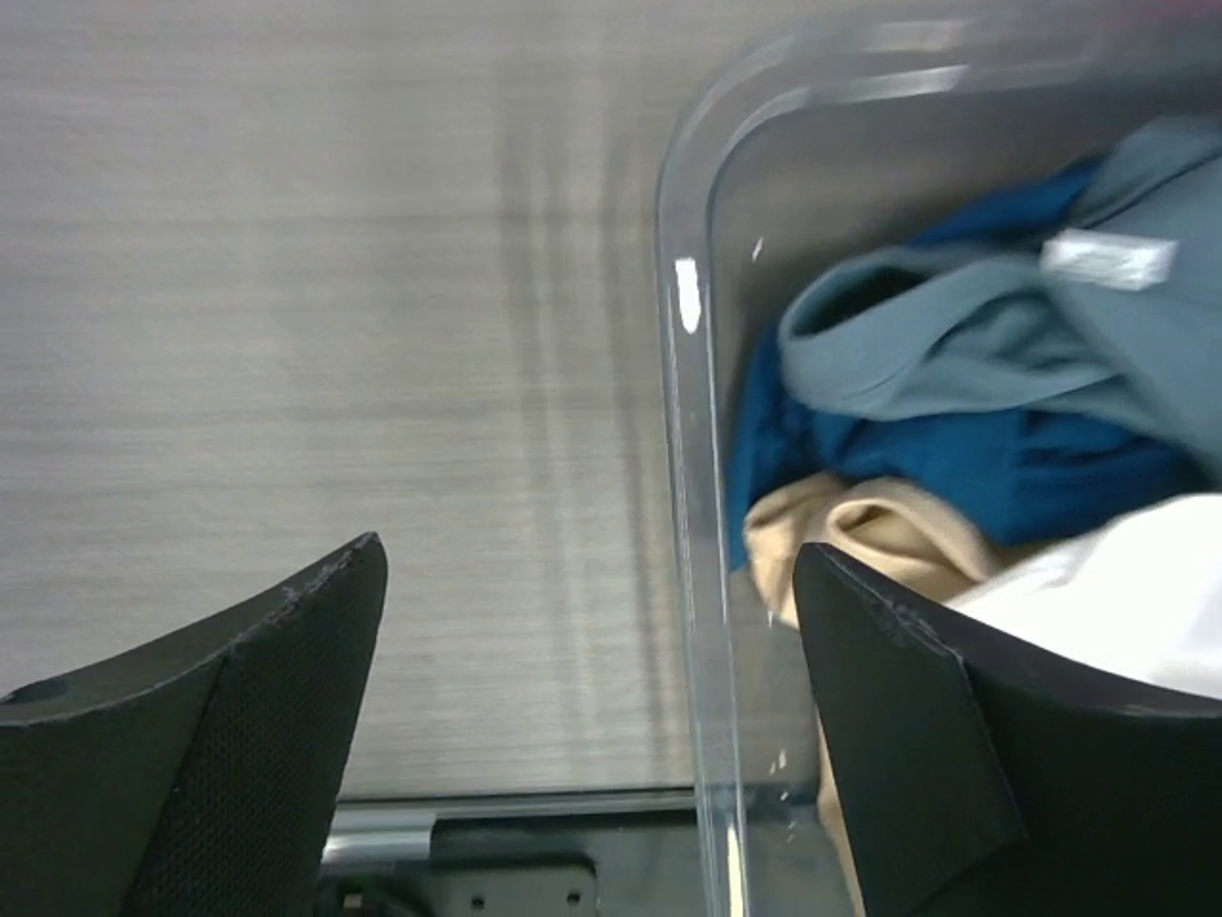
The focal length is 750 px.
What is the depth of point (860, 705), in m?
0.11
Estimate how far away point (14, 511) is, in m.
0.28
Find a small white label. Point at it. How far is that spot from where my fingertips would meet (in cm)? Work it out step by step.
Where the fingertips would meet: at (595, 554), depth: about 14.9 cm
Small white label: at (1117, 262), depth: about 19.9 cm
Ahead = object depth - fingertip depth = 19.9 - 14.9 = 5.0 cm
Right of the fingertips: about 13.9 cm
Down from the fingertips: about -7.2 cm
Total distance = sqrt(ahead^2 + right^2 + down^2) = sqrt(5.0^2 + 13.9^2 + (-7.2)^2) = 16.4 cm
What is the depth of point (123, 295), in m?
0.26
